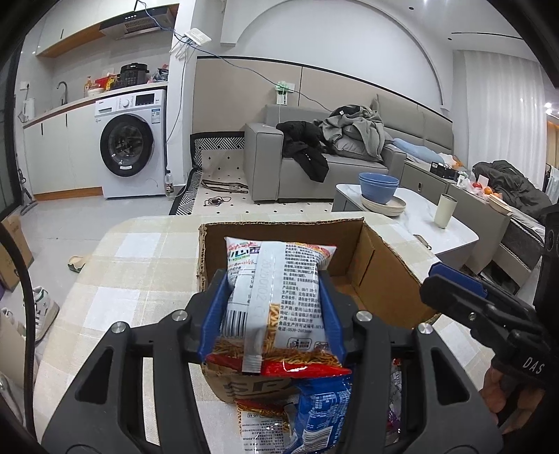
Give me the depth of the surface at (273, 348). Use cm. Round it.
I'd estimate 10 cm.

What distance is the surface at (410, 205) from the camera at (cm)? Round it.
Close to 120 cm.

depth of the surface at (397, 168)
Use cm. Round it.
It's 215 cm away.

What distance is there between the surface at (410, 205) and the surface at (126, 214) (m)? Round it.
About 2.40 m, straight-line.

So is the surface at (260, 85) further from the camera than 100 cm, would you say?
Yes.

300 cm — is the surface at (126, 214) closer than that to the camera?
Yes.

